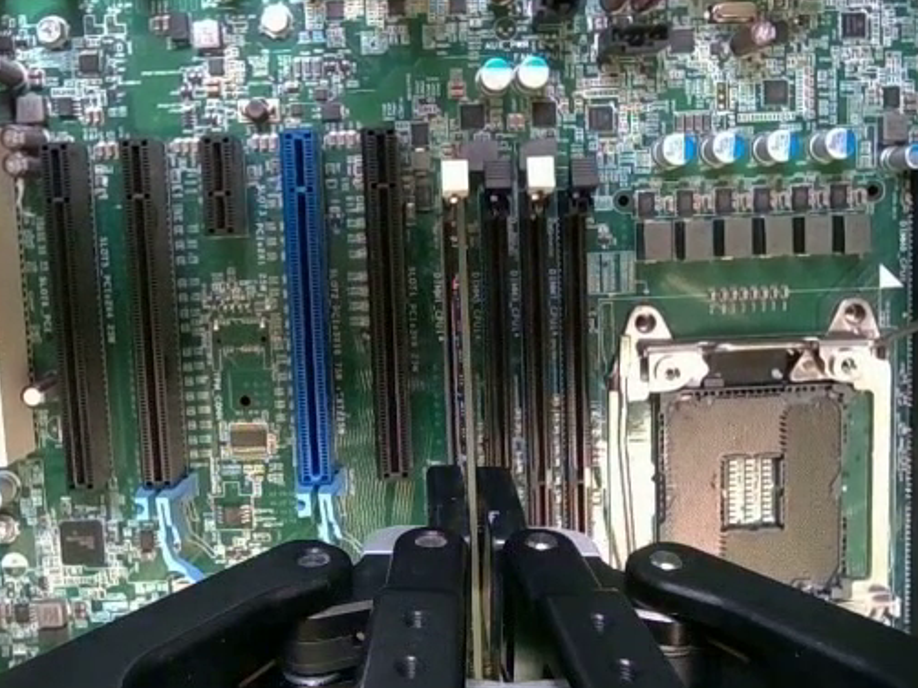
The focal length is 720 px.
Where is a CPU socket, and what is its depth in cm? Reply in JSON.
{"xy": [754, 480], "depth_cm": 19.4}
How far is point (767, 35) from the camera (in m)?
0.176
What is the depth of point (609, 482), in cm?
19.3
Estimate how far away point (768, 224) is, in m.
0.184
